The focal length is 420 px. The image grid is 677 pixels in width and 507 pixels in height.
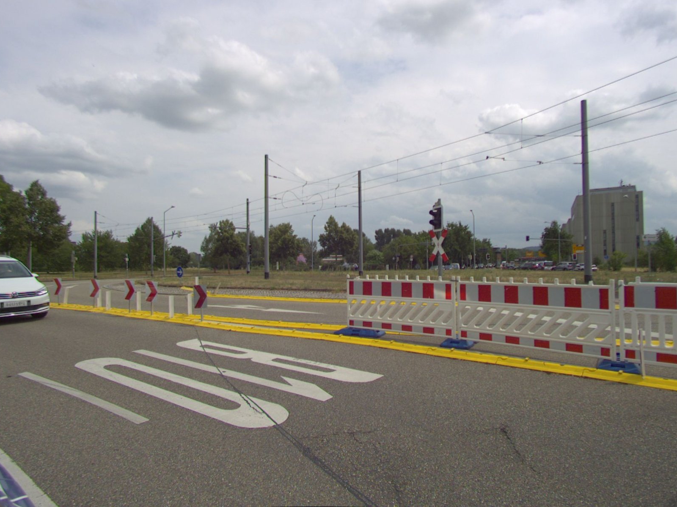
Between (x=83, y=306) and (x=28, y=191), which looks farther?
(x=28, y=191)

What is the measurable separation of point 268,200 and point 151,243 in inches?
1500

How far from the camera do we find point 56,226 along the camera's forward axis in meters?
47.7

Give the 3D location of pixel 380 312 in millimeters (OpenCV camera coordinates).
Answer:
(1012, 1384, 10268)

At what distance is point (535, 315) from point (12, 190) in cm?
5561

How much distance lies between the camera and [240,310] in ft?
35.4

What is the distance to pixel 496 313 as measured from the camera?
32.4ft

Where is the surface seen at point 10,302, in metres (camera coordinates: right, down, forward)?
(-7.97, 1.15, 9.90)

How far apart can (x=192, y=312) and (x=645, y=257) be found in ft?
242

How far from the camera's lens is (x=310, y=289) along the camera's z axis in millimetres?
16443

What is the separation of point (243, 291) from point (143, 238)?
60.7 metres

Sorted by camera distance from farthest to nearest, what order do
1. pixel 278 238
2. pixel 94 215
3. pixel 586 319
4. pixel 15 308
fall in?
pixel 278 238, pixel 94 215, pixel 15 308, pixel 586 319

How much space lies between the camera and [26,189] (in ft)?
156

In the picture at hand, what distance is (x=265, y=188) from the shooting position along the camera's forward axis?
2972cm

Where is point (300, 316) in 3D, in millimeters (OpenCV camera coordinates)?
(-883, 1406, 9646)

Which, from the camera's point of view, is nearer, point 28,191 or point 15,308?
point 15,308

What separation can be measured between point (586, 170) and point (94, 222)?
54443 mm

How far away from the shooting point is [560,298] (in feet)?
18.9

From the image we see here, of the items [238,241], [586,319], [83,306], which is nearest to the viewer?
[586,319]

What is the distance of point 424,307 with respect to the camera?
10.9 meters

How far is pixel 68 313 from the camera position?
1082 centimetres

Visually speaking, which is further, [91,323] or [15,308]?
[15,308]

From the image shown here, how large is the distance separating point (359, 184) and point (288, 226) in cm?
4269
